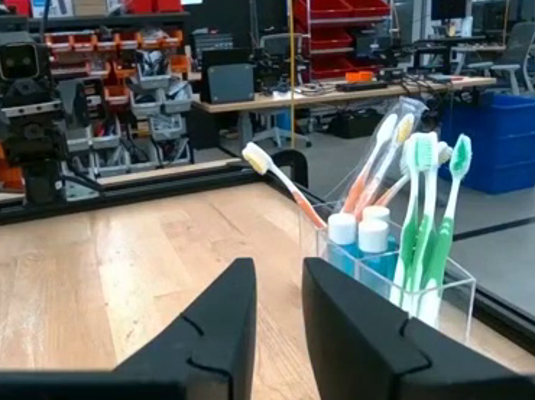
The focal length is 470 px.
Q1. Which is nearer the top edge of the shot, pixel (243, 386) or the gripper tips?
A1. the gripper tips

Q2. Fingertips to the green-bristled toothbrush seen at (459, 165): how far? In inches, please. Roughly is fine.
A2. 12 in

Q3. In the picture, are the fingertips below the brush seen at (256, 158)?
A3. yes

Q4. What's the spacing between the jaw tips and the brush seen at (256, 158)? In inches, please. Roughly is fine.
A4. 14 in

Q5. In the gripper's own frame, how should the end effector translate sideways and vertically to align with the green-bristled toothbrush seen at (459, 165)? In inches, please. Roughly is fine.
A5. right 7 in and down 2 in

